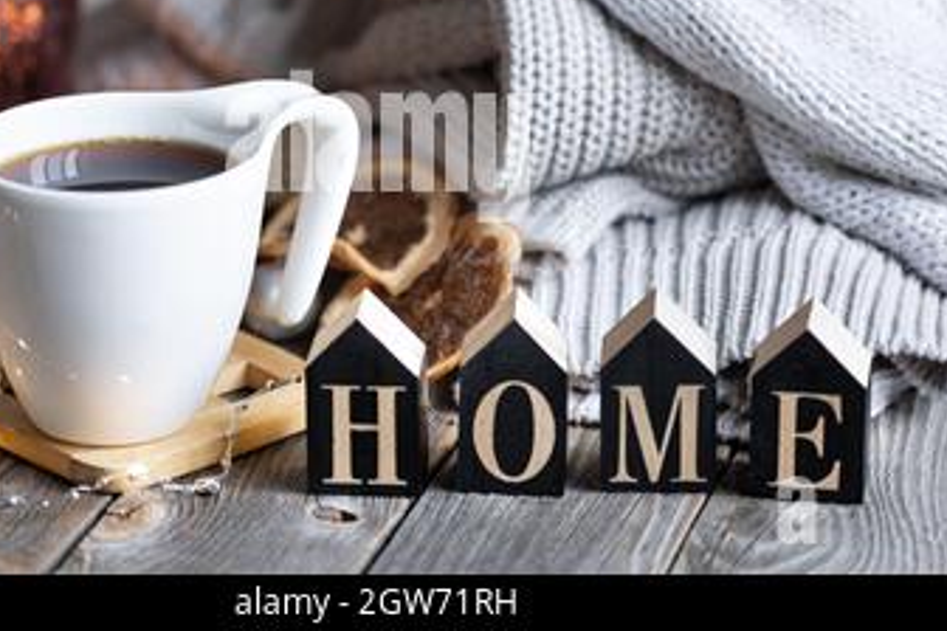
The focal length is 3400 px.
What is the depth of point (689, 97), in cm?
117.0
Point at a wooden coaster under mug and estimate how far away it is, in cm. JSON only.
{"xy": [147, 460], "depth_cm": 104.8}
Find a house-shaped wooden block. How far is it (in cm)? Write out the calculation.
Position in the image: (810, 409)
Opposite edges: (810, 302), (810, 497)
Span in pixels = 497 - 302 = 195 px
Physical span: about 5.9 cm
Depth = focal length * physical span / span in pixels = 3400 * 5.9 / 195 = 102.9 cm
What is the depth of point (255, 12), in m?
1.321
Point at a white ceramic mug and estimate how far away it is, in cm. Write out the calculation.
Position in the image: (142, 252)
Opposite edges: (4, 364), (328, 97)
Span in pixels = sqrt((328 - 4)^2 + (364 - 97)^2) = 420 px
Physical span: about 12.7 cm
Depth = focal length * physical span / span in pixels = 3400 * 12.7 / 420 = 102.8 cm
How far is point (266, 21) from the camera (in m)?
1.312
